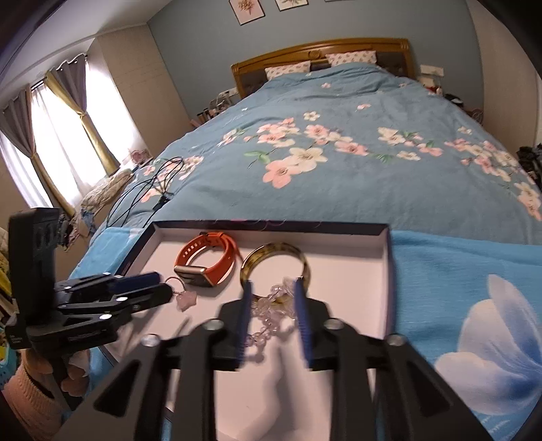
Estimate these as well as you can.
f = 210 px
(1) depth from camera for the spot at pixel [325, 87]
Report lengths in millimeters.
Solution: 1134 mm.
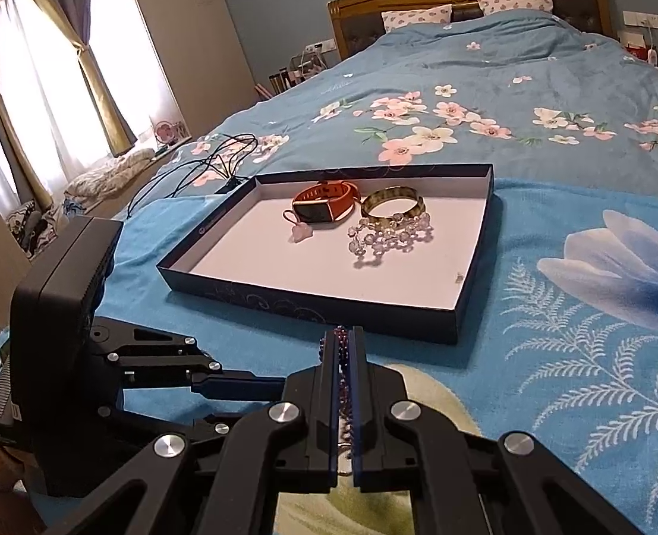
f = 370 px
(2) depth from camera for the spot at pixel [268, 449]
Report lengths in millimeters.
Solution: 70 mm.
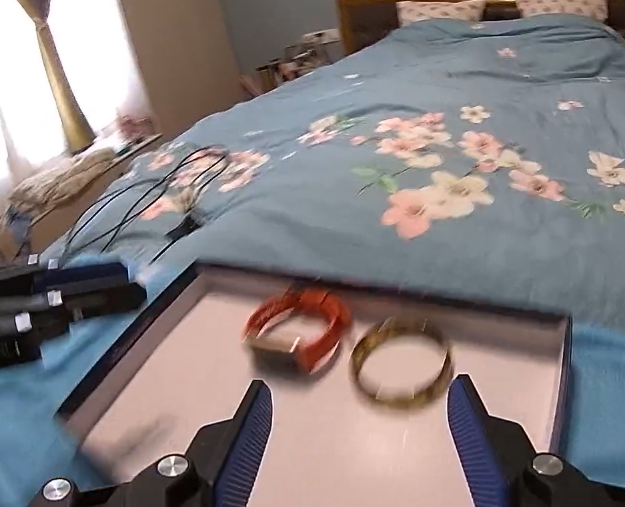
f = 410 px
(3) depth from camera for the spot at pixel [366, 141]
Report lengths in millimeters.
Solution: 653 mm.
